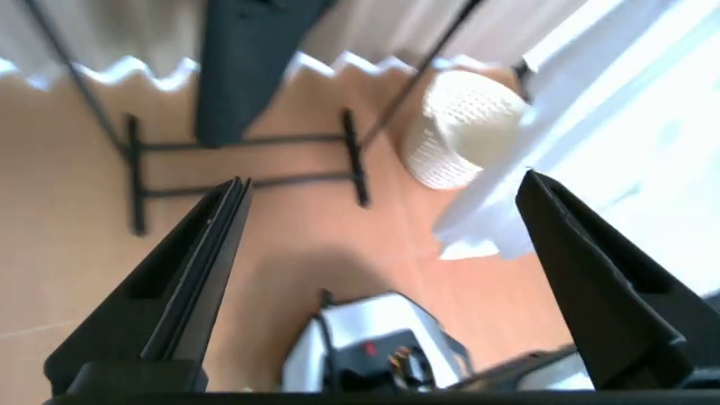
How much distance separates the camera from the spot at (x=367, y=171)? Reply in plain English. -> The z-distance from the camera to the spot at (x=367, y=171) is 1.38 metres.
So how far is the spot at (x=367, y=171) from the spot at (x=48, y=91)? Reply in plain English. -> A string stretched from the spot at (x=367, y=171) to the spot at (x=48, y=91) would measure 1.05 metres.
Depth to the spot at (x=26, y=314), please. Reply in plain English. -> Measured from the camera, the spot at (x=26, y=314) is 0.93 metres away.
